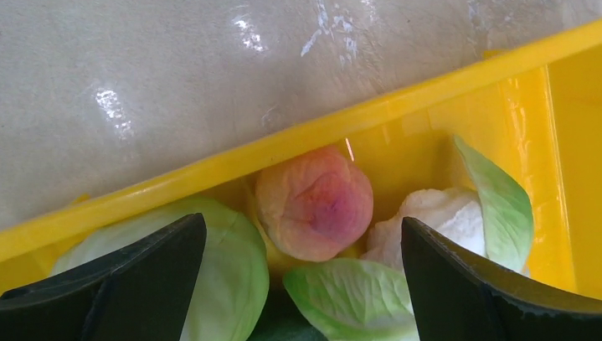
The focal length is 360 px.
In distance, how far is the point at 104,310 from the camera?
0.080 meters

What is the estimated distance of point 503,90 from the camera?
0.230 metres

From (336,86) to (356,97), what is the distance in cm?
1.4

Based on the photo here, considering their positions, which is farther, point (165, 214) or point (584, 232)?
point (584, 232)

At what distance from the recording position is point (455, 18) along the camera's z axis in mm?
216

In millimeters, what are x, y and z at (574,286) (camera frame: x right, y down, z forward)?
(217, 92, 274)

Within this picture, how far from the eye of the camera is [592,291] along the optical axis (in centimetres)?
26.1

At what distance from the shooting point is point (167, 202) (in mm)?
161

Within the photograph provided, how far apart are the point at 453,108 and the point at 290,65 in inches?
4.29

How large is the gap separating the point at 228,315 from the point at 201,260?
0.027 metres

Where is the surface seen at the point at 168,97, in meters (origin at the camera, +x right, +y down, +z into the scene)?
(-0.076, -0.042, 0.210)

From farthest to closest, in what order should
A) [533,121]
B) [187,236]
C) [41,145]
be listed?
[533,121] > [41,145] > [187,236]

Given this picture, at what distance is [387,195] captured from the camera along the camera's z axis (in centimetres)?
24.0

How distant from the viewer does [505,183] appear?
7.34 inches

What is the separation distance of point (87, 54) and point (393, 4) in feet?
0.576

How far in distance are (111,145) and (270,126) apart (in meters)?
0.092

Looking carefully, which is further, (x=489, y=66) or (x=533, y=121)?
(x=533, y=121)

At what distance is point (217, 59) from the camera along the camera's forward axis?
208 mm

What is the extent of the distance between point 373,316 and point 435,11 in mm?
178

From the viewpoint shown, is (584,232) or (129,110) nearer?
(129,110)

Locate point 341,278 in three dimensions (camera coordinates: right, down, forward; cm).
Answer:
(2.0, 5.2, 17.5)

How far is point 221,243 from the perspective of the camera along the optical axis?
16.2cm

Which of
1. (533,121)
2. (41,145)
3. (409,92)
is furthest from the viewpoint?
(533,121)
